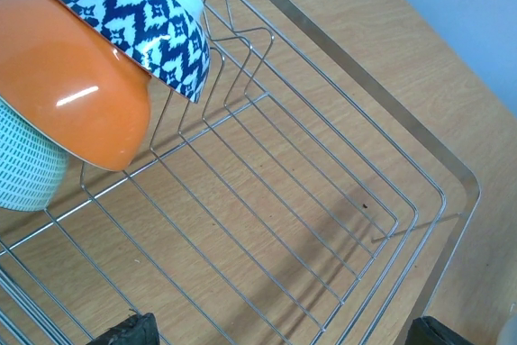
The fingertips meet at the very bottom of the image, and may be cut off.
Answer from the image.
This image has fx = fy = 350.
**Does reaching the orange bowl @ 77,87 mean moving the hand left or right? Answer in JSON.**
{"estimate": "left"}

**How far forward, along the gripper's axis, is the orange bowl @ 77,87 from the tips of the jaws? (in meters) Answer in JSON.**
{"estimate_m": 0.120}

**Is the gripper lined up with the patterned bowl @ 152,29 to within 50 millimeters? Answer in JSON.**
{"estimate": false}

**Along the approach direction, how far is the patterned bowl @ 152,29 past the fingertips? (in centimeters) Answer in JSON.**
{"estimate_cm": 15.5}

